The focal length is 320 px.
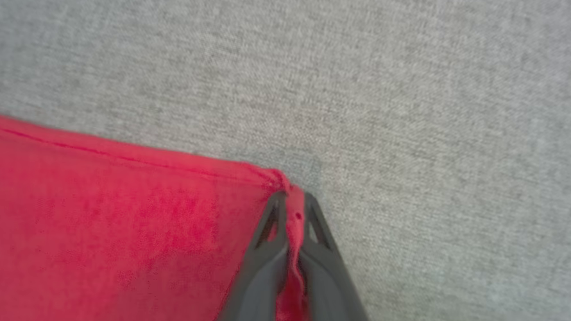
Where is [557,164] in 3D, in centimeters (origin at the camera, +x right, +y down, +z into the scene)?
(9.0, 0.1, 10.3)

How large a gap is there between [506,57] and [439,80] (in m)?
0.025

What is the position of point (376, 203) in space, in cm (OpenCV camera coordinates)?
(2.9, 1.4, 10.1)

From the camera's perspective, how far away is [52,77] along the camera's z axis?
3.98 inches

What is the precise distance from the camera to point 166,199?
0.097m

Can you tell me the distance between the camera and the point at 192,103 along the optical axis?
0.101 meters

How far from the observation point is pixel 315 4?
10.5 centimetres

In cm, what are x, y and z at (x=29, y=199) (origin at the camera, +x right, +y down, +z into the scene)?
(-8.1, 1.2, 9.5)

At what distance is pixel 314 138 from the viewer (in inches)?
3.99

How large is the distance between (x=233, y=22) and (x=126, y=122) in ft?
0.157

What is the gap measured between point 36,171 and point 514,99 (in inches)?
6.17

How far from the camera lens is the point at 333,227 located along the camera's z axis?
3.93 inches

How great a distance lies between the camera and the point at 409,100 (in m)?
0.103

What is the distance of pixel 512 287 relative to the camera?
3.94 inches

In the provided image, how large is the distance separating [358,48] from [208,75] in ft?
0.163

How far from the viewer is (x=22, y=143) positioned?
0.097 metres

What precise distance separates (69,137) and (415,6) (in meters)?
0.121
